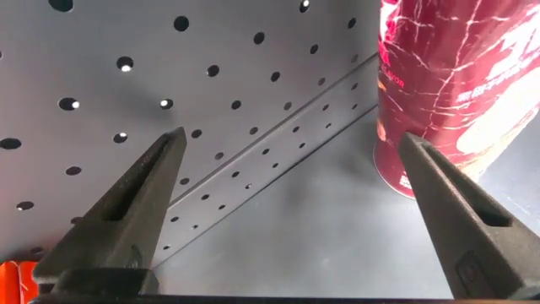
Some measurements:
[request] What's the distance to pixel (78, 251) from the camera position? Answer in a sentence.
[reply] I'd estimate 0.070 m.
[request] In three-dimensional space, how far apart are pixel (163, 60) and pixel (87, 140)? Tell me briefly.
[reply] Somewhere around 0.048 m.
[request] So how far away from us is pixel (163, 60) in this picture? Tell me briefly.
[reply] 0.109 m from the camera.
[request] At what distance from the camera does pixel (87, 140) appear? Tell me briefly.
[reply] Roughly 0.116 m from the viewpoint.
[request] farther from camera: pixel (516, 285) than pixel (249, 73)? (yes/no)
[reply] no
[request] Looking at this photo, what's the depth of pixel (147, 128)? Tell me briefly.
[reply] Somewhere near 0.129 m.
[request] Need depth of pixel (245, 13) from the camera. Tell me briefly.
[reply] About 0.116 m.
